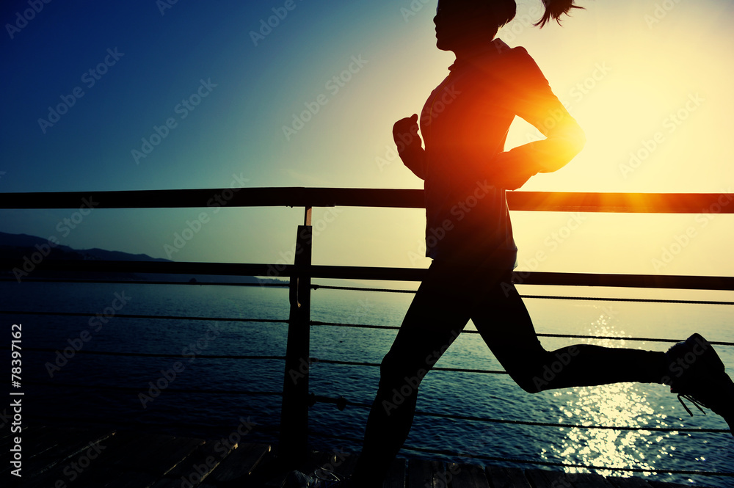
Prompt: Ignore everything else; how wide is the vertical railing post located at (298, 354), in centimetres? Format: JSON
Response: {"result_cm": 7.6}

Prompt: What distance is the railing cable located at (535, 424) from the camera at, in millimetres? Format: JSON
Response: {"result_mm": 1663}

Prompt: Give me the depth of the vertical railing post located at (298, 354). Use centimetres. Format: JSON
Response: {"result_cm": 180.6}

